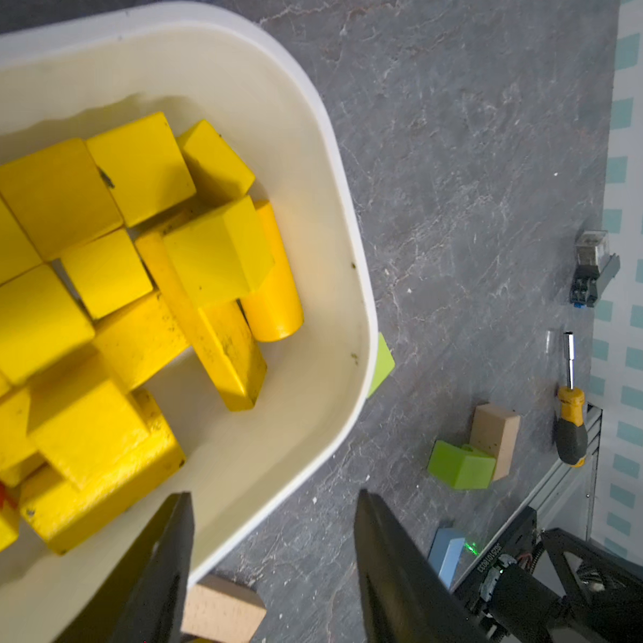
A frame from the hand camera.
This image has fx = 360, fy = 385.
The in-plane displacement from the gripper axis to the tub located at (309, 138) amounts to 1 inch to the right and 3 inches up.
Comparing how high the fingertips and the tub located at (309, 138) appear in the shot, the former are lower.
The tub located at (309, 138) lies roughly 5 inches from the fingertips.
